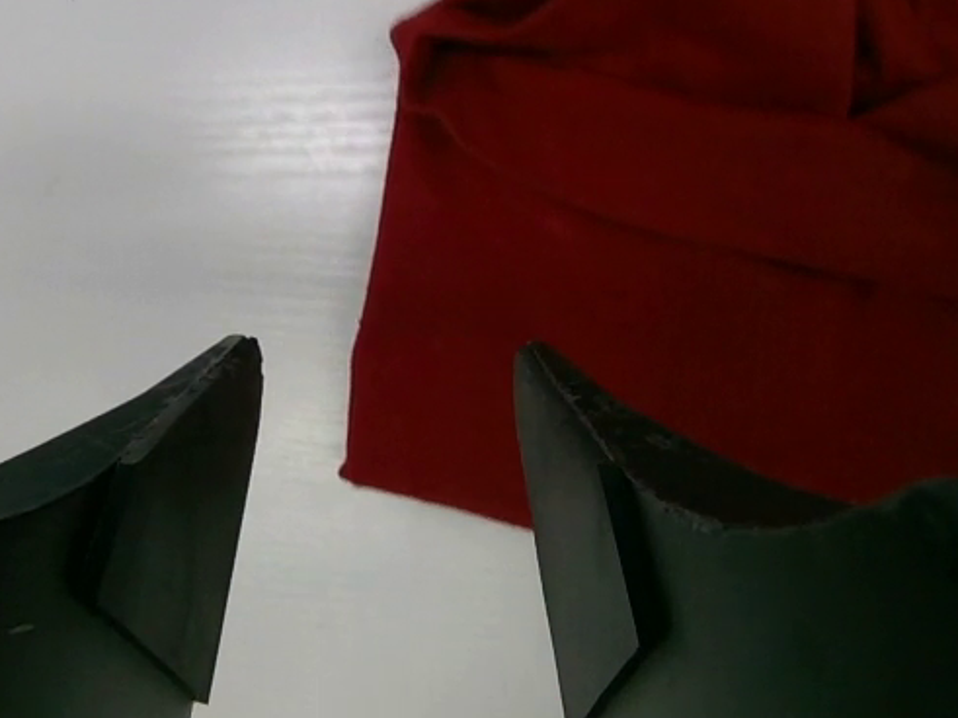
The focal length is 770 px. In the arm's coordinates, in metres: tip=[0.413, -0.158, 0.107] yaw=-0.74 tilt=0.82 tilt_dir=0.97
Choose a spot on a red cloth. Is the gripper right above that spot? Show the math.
Red cloth: at (715, 137)
Going straight down, the gripper lands at: (436, 303)
Offset right in the picture ≈ 0.076 m
Offset up in the picture ≈ 0.046 m
Picture right, in the arm's axes = (cos(yaw), sin(yaw)) = (cos(-0.74), sin(-0.74)) = (0.738, -0.674)
Picture up, in the arm's axes = (-sin(yaw), cos(yaw)) = (0.674, 0.738)
Move = offset right × picture right + offset up × picture up = 0.076 × (0.738, -0.674) + 0.046 × (0.674, 0.738) = (0.087, -0.017) m
Target = tip + move = (0.413, -0.158) + (0.087, -0.017) = (0.500, -0.175) m
Length of the move = √(0.087² + (-0.017)²) = 0.089 m
Lined up (within 0.02 m)? 0.089 ≥ 0.02, so no
